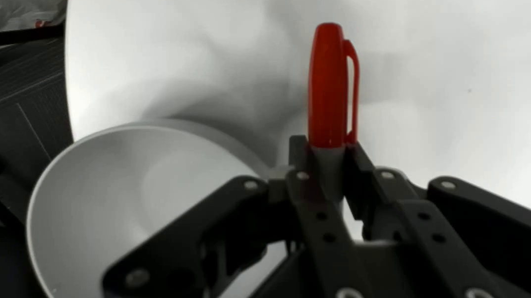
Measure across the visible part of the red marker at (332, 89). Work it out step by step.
True span ≈ 5.3 cm
Opposite edges: (331, 147), (335, 23)
Span in pixels = sqrt((335 - 331)^2 + (147 - 23)^2) = 124 px
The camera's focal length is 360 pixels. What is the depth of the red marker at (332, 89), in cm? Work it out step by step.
Distance = focal length * true span / span in pixels = 360 * 5.3 / 124 = 15.4 cm
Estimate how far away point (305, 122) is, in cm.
24.2
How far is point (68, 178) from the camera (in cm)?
22.3
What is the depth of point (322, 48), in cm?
15.5
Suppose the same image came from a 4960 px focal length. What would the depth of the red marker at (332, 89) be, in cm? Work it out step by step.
Distance = focal length * true span / span in pixels = 4960 * 5.3 / 124 = 212.0 cm
